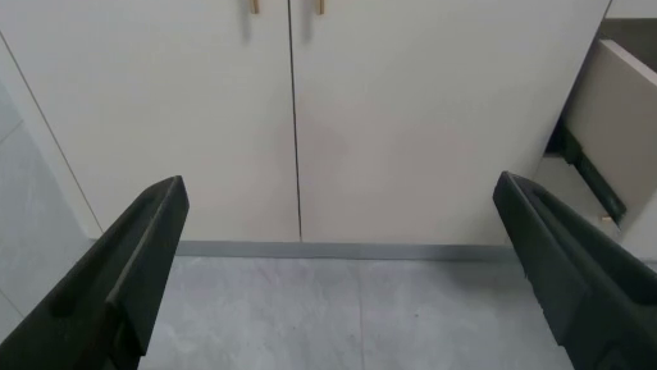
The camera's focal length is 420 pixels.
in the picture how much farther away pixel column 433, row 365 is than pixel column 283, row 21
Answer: Pixel column 433, row 365 is 8.9 inches farther back.
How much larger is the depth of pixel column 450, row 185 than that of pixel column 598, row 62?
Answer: The gap is 6.0 inches.
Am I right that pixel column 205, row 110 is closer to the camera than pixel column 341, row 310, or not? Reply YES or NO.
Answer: YES
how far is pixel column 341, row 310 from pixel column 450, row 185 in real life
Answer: That's roughly 13.7 inches.
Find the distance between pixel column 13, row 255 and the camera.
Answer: Depth: 25.2 inches.
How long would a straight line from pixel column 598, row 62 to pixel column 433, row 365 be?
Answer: Roughly 23.0 inches.
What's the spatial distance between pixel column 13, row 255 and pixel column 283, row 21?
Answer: Somewhere around 22.1 inches.
